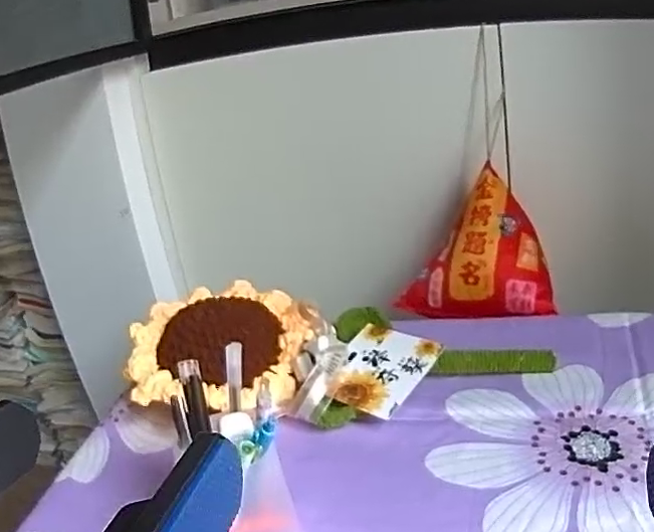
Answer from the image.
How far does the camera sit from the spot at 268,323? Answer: around 624 millimetres
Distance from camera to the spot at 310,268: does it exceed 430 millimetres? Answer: yes
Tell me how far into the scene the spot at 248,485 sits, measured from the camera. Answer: around 386 millimetres
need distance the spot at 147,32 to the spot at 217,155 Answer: around 218 millimetres
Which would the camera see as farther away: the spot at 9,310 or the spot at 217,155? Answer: the spot at 9,310
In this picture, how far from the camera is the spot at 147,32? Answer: around 856 millimetres
